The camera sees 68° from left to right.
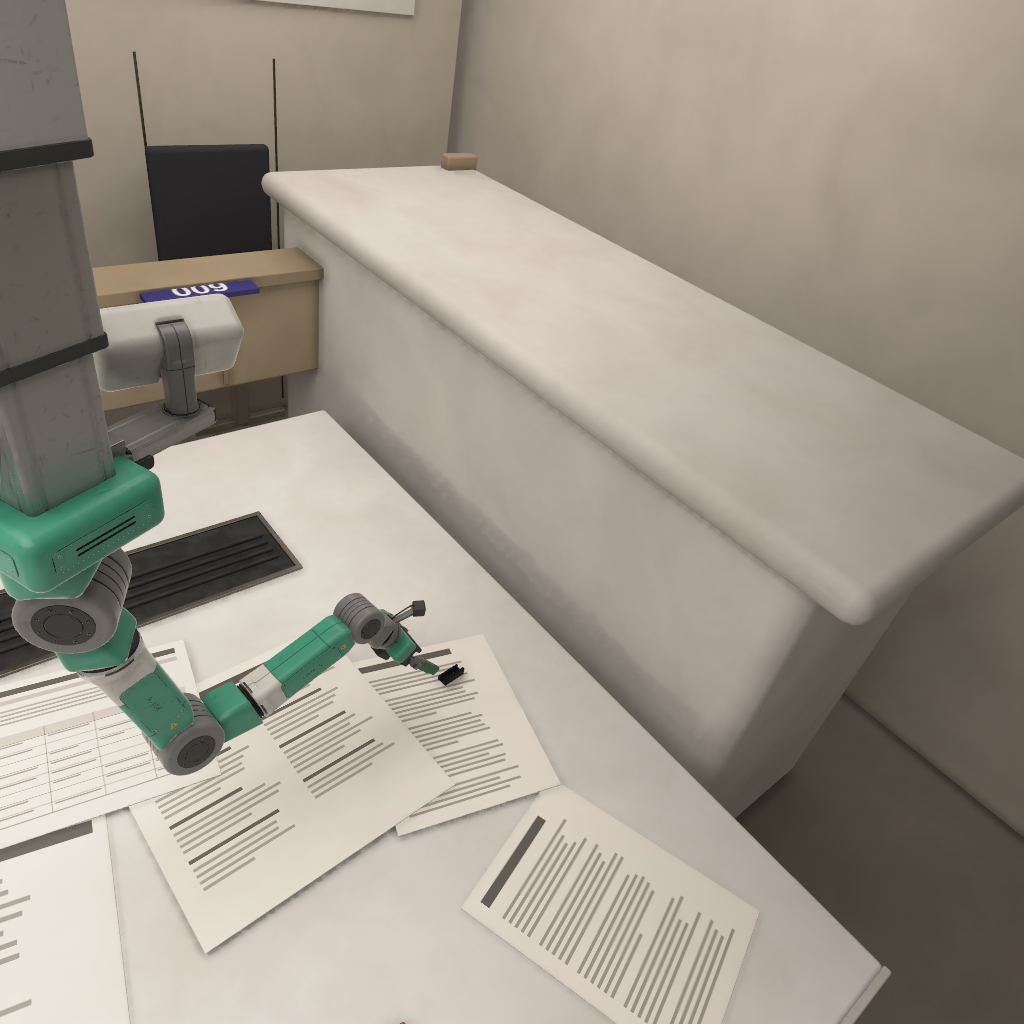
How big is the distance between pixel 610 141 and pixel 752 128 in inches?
24.97

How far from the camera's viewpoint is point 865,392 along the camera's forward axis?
1904mm

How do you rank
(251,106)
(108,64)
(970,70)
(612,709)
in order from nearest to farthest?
1. (612,709)
2. (970,70)
3. (108,64)
4. (251,106)

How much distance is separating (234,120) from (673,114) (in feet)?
5.385

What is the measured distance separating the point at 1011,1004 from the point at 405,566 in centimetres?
203.2

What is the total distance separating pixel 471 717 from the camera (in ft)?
5.322

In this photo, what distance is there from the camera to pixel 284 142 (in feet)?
10.040

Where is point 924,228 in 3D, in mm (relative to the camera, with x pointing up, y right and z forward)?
(815, 1186, 2191)

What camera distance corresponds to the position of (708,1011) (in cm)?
124.8

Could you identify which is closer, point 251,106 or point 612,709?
point 612,709

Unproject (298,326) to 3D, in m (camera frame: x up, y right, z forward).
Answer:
(0.611, -0.704, 2.510)

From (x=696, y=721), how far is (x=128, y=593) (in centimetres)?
131.6

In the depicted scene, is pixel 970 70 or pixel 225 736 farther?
pixel 970 70

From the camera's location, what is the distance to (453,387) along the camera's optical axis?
205.0cm

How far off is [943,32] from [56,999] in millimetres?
2834

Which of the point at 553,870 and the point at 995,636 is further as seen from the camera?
the point at 995,636

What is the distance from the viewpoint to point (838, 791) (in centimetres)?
252.8

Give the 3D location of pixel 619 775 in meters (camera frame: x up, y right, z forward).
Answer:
(-0.545, 0.222, 1.575)

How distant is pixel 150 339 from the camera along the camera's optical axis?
0.929 m

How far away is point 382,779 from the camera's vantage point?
4.830ft

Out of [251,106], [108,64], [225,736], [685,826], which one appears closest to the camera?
[225,736]

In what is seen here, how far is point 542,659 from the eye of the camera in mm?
1788

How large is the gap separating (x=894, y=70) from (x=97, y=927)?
2.722 m
